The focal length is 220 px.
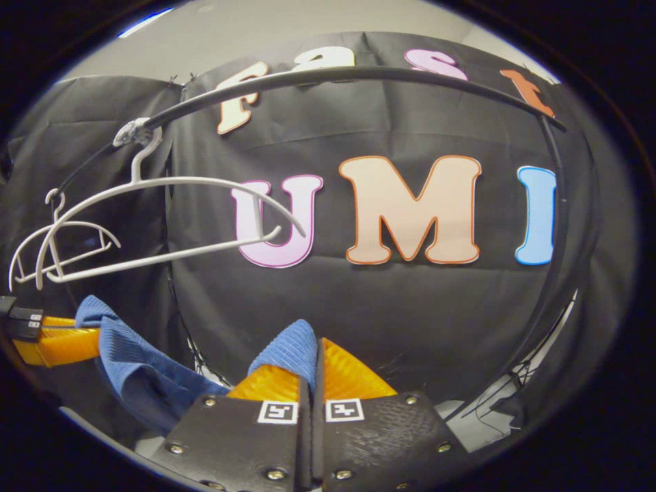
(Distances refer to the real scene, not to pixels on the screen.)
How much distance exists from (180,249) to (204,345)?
0.531m

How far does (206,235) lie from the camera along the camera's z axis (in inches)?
28.18

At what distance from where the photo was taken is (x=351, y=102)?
47.9 centimetres

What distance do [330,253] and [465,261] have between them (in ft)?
1.191

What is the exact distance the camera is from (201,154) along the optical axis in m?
0.675

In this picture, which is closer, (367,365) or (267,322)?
(367,365)

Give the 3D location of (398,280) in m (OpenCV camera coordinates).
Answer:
(0.182, 0.100, 0.534)

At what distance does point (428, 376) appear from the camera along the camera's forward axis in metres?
0.534

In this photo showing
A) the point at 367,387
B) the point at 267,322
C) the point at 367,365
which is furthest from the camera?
the point at 267,322

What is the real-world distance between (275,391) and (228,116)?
0.892 metres

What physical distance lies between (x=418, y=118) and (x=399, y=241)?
1.232 feet

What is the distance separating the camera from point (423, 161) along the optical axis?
45.7 centimetres

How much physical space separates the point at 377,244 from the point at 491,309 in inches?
15.93

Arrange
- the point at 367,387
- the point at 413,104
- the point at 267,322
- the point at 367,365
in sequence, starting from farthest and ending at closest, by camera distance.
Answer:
the point at 267,322
the point at 367,365
the point at 413,104
the point at 367,387

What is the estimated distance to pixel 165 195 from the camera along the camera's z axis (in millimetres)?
695

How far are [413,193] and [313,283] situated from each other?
0.384m

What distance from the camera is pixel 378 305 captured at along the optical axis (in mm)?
558

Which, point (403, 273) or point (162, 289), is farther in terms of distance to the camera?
point (162, 289)

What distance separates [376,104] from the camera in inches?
18.13

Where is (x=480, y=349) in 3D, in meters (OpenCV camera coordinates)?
(0.483, 0.355, 0.476)

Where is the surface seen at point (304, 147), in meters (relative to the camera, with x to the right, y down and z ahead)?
(-0.062, -0.317, 0.557)

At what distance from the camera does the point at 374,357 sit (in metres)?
0.575

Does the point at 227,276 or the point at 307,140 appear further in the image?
the point at 227,276
